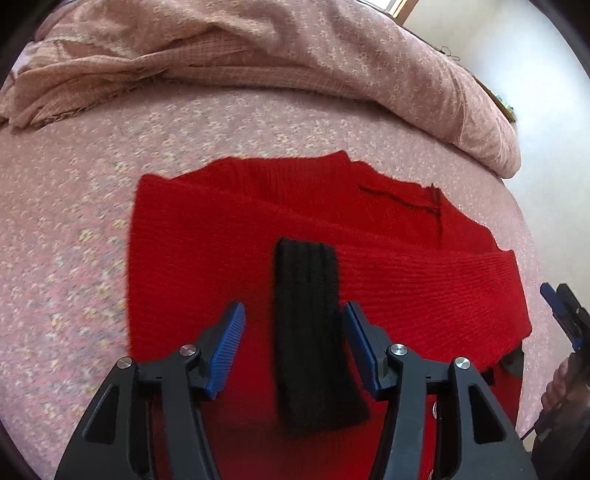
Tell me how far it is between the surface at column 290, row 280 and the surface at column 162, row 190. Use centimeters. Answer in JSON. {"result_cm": 9.4}
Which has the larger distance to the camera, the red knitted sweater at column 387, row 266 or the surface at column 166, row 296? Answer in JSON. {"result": "red knitted sweater at column 387, row 266"}
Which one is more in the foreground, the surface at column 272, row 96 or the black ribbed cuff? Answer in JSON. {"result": "black ribbed cuff"}
